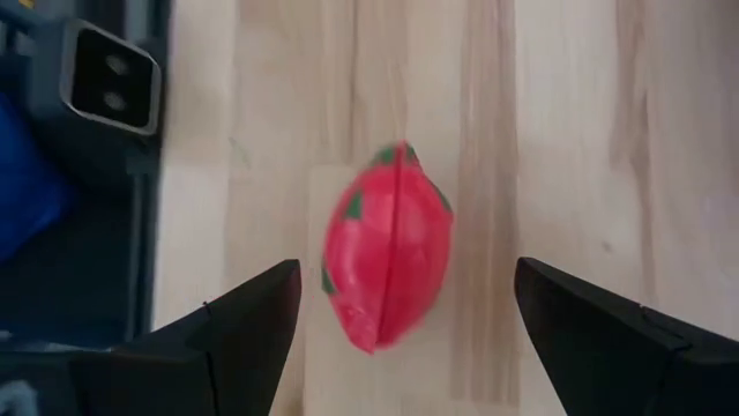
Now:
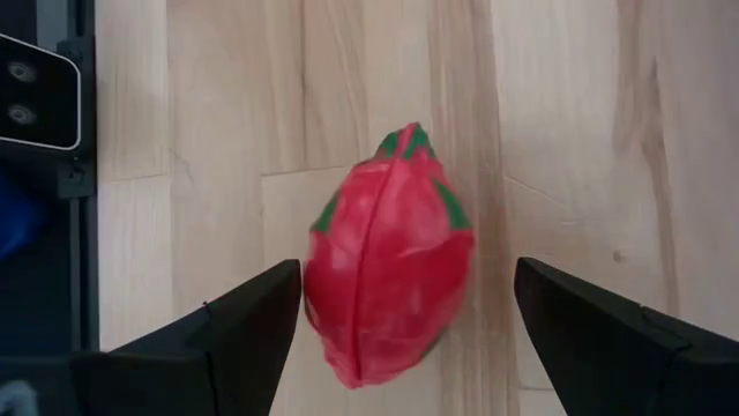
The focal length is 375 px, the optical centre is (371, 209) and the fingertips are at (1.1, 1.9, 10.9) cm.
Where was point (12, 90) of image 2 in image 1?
[106, 79]
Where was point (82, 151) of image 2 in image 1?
[151, 134]
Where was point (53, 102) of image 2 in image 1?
[135, 91]
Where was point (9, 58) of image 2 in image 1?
[106, 52]
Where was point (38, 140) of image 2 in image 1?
[121, 120]
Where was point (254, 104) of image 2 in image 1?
[308, 106]
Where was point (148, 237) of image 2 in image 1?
[205, 214]
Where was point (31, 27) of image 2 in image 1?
[120, 27]
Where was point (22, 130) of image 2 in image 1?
[110, 111]
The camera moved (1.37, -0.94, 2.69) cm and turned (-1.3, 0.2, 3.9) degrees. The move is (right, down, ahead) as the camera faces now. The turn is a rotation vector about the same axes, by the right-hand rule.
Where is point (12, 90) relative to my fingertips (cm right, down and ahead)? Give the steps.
In image 1: (106, 79)
Lens distortion: small
With the camera's turn undone = (106, 79) rotated by (1.3, -0.2, -3.9) degrees = (93, 88)
Disparity in x = 93 - 12 = 81 px
Pixels from centre = 93 - 371 = -278 px
Depth = (focal length * move right - pixels from centre * move ahead) / disparity = (375 * 1.37 - (-278) * 2.69) / 81 = (513.75 - (-747.82)) / 81 = 1261.57 / 81 = 15.6 cm
Right of the camera: about -15.1 cm
Down from the camera: about -5.0 cm
From the fingertips = (right, down, depth) - fingertips = (-15.1, -5.0, 15.6) - (1.1, 1.9, 10.9) = (-16.2, -6.9, 4.7) cm
Would closing now pinch that exact spot? no
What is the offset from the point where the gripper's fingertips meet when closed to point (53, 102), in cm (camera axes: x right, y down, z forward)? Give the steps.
In image 1: (135, 91)
Lens distortion: small
With the camera's turn undone = (135, 91) rotated by (1.3, -0.2, -3.9) degrees = (124, 98)
Disparity in x = 124 - 53 = 71 px
Pixels from centre = 124 - 371 = -247 px
Depth = (focal length * move right - pixels from centre * move ahead) / disparity = (375 * 1.37 - (-247) * 2.69) / 71 = (513.75 - (-664.43)) / 71 = 1178.18 / 71 = 16.6 cm
Right of the camera = (x - centre x) * depth / focal length = (53 - 371) * 16.6 / 375 = -14.1 cm
Down from the camera = (y - centre y) * depth / focal length = (102 - 209) * 16.6 / 375 = -4.7 cm
From the fingertips = (right, down, depth) - fingertips = (-14.1, -4.7, 16.6) - (1.1, 1.9, 10.9) = (-15.2, -6.6, 5.7) cm
Would closing now pinch that exact spot? no
